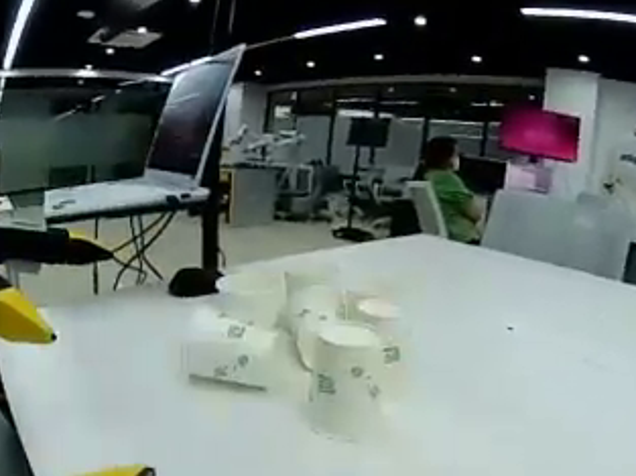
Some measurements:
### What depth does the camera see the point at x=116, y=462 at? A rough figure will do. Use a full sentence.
The camera sees the point at x=116, y=462 at a depth of 0.27 metres.

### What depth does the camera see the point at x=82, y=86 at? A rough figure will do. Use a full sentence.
The camera sees the point at x=82, y=86 at a depth of 5.21 metres.

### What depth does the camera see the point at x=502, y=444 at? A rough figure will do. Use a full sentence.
The camera sees the point at x=502, y=444 at a depth of 0.32 metres.

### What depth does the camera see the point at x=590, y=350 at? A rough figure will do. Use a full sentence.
The camera sees the point at x=590, y=350 at a depth of 0.52 metres.

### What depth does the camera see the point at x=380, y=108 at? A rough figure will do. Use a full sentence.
The camera sees the point at x=380, y=108 at a depth of 5.16 metres.

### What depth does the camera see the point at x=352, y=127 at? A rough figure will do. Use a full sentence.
The camera sees the point at x=352, y=127 at a depth of 4.69 metres.

